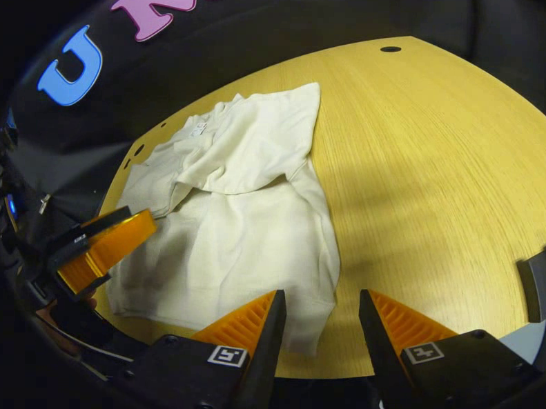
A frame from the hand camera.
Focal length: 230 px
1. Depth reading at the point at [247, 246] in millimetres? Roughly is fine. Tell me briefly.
Close to 238 mm.
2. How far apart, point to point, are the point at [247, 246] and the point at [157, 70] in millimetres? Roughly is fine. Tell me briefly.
Roughly 712 mm.
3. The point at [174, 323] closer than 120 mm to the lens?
No.
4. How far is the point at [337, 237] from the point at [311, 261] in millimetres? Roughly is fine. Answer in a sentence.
The distance is about 37 mm.
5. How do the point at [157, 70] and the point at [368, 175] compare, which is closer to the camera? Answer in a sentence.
The nearer one is the point at [368, 175].
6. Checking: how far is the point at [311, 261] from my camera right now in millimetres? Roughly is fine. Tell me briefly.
Close to 196 mm.
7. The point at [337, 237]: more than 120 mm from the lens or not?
Yes.
